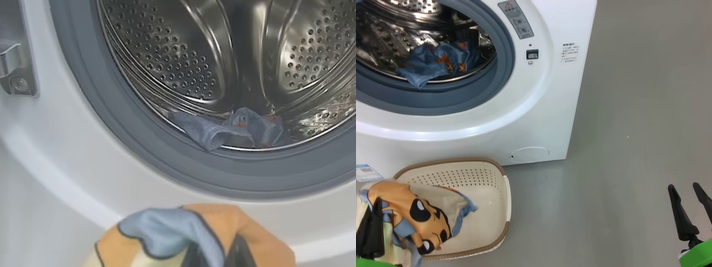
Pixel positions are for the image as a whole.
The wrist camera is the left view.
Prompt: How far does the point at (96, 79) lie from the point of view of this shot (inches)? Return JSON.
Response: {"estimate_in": 12.0}

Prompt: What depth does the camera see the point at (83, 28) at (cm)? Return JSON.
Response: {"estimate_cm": 28.4}

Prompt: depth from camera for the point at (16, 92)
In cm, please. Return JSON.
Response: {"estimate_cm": 30.5}

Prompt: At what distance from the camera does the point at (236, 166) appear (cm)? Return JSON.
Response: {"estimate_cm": 35.1}

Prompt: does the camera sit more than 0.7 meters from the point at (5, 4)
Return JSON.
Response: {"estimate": false}

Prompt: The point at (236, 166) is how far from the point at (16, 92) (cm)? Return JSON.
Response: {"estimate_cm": 19.1}

